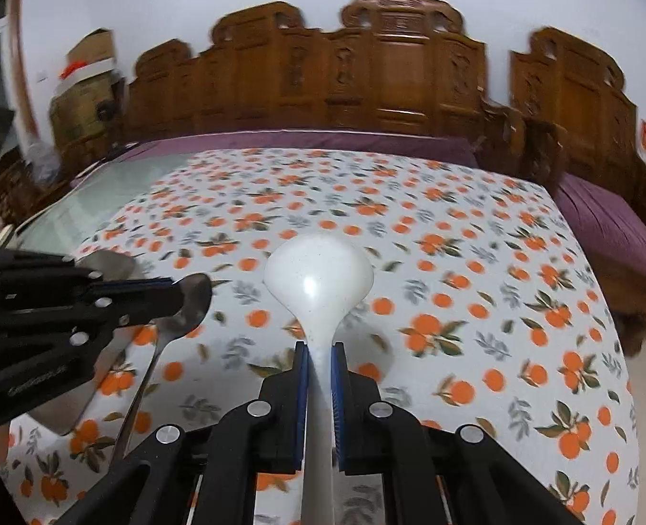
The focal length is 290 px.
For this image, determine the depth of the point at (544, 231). 36.2 cm
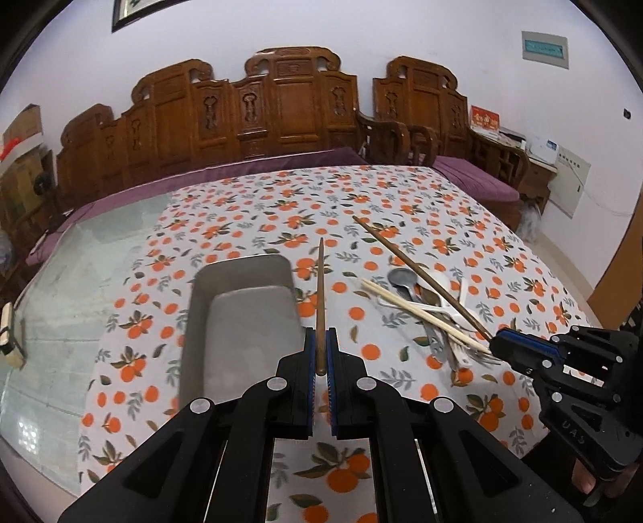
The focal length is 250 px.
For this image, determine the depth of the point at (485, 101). 115.2 cm
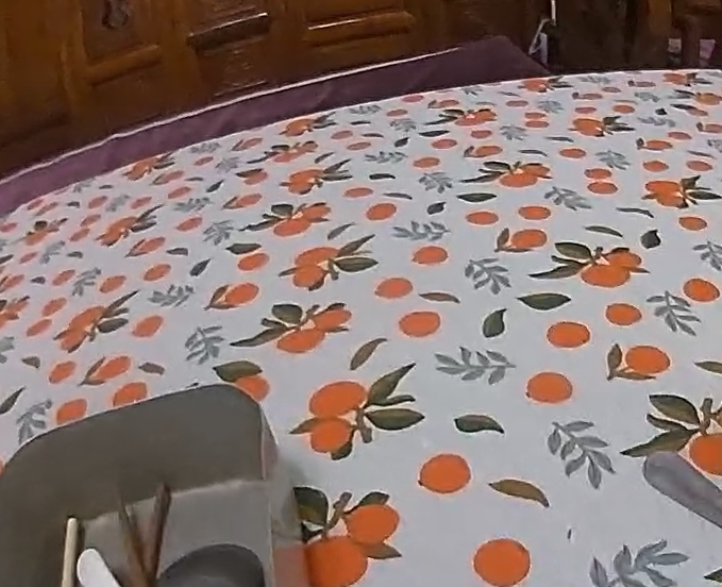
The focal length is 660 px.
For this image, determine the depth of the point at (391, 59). 124.8 cm
